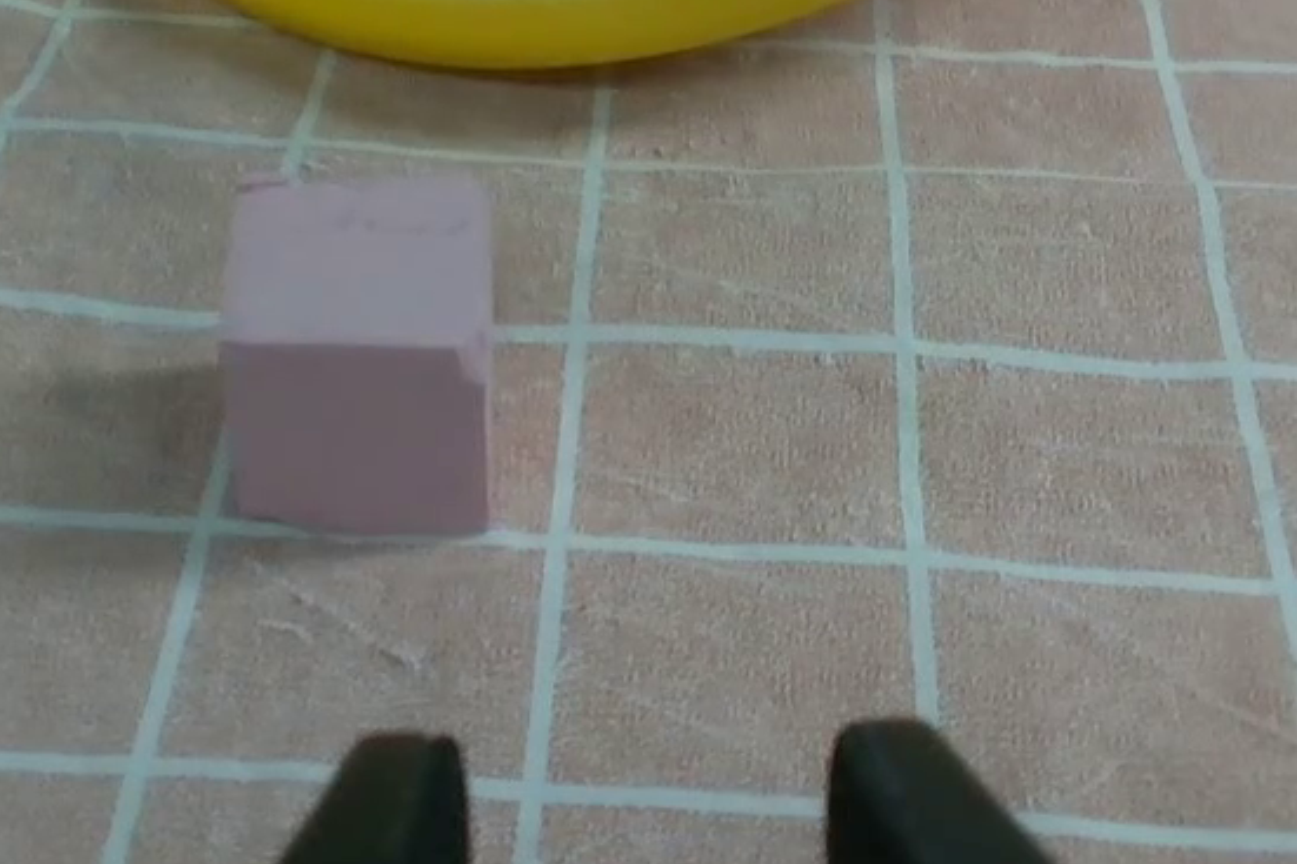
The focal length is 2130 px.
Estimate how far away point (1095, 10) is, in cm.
37.6
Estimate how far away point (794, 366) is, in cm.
30.8
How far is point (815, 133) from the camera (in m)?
0.35
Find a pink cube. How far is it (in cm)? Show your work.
Pixel: (358, 257)
Edges: (357, 182), (357, 533)
Size in pixels = 533 - 182 = 351 px
True size: about 4.6 cm
Distance from the camera = focal length * true size / size in pixels = 2130 * 4.6 / 351 = 27.9 cm
